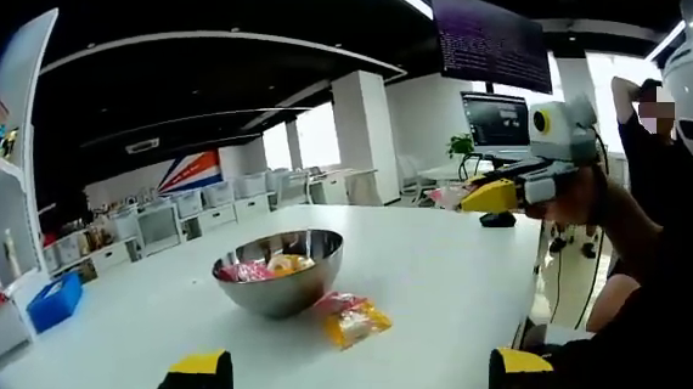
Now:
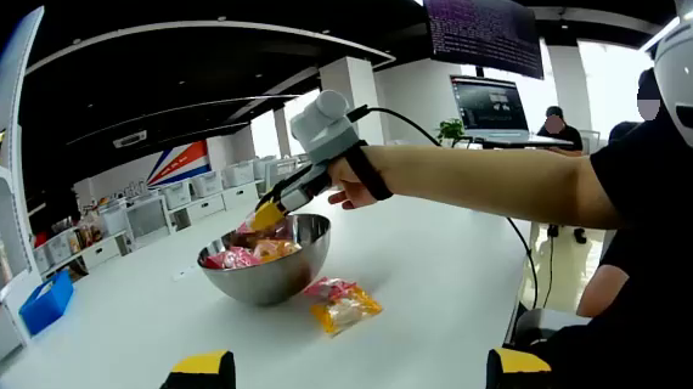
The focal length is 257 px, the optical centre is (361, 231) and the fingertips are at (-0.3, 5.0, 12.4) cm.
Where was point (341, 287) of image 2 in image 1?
[352, 302]
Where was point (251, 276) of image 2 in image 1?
[264, 289]
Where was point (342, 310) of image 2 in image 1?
[352, 324]
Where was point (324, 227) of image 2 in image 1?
[336, 243]
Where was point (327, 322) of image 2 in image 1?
[338, 336]
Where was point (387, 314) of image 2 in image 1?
[396, 329]
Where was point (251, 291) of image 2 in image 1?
[263, 303]
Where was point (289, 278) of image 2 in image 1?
[302, 293]
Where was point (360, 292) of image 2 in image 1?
[370, 307]
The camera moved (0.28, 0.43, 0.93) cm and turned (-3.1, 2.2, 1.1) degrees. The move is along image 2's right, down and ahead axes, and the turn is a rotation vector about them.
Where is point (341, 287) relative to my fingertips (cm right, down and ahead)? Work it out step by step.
In image 1: (352, 302)
Lens distortion: small
With the camera's turn undone = (352, 302) rotated by (3.1, -2.2, -1.1) degrees = (344, 288)
Disparity in x = 344 - 341 = 3 px, too small to triangulate
Depth: about 32.7 cm
Right of the camera = (x - centre x) * depth / focal length = (341 - 361) * 32.7 / 257 = -2.5 cm
Down from the camera = (y - centre y) * depth / focal length = (287 - 231) * 32.7 / 257 = 7.1 cm
From the fingertips = (right, down, depth) - fingertips = (-2.5, 7.1, 32.7) - (-0.3, 5.0, 12.4) = (-2.2, 2.1, 20.3) cm
Would the fingertips close on that exact spot? no
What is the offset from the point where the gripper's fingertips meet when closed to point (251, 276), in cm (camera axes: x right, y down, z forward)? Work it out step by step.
In image 1: (264, 289)
Lens distortion: small
With the camera's turn undone = (264, 289) rotated by (3.1, -2.2, -1.1) degrees = (255, 277)
Disparity in x = 255 - 251 = 4 px, too small to triangulate
Depth: about 26.0 cm
Right of the camera: about -12.2 cm
Down from the camera: about 4.9 cm
From the fingertips = (right, down, depth) - fingertips = (-12.2, 4.9, 26.0) - (-0.3, 5.0, 12.4) = (-11.9, -0.1, 13.6) cm
Would the fingertips close on that exact spot? no
